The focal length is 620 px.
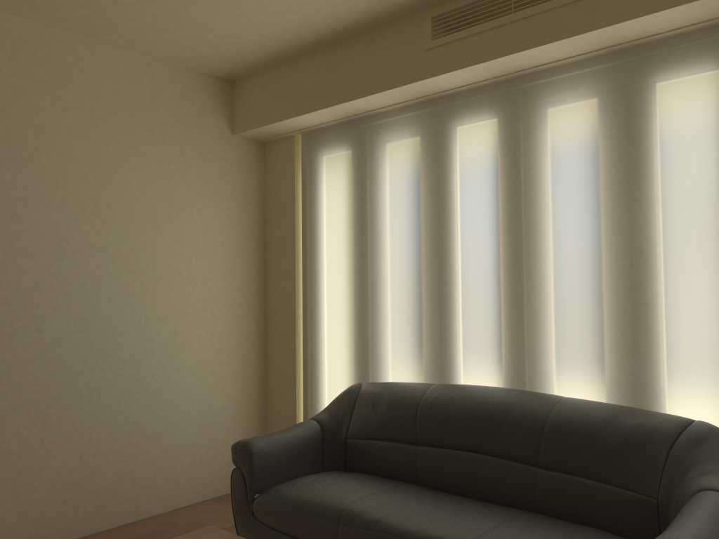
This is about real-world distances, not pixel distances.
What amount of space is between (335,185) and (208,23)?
130 centimetres

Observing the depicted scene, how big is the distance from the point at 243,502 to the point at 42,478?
1.22m

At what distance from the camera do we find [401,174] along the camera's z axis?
3909 millimetres

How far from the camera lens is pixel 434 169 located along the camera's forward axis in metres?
3.74

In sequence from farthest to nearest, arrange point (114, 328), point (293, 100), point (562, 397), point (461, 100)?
point (293, 100), point (114, 328), point (461, 100), point (562, 397)

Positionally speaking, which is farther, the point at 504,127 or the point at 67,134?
the point at 67,134

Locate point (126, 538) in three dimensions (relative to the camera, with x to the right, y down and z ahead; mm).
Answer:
(-1365, 1574, 3641)

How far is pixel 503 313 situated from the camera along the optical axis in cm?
342

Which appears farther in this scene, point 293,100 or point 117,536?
point 293,100

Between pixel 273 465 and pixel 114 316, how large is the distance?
4.67ft

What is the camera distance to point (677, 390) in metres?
2.83

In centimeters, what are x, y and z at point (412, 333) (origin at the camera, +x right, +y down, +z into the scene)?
(33, 39, 382)

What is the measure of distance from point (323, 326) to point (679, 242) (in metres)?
2.33

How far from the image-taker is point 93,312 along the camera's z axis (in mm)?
3772

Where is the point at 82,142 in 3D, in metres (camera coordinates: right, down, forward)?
(-1.67, -0.76, 3.76)

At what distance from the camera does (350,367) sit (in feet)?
13.6

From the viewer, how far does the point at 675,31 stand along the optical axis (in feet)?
9.30

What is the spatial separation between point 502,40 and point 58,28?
257 centimetres

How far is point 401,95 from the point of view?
3732 millimetres

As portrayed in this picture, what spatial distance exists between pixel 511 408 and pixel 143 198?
2.64 meters

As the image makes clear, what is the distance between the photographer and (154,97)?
13.6 feet

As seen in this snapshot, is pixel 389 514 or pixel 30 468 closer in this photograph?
pixel 389 514

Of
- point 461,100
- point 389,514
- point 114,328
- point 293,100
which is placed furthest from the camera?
point 293,100
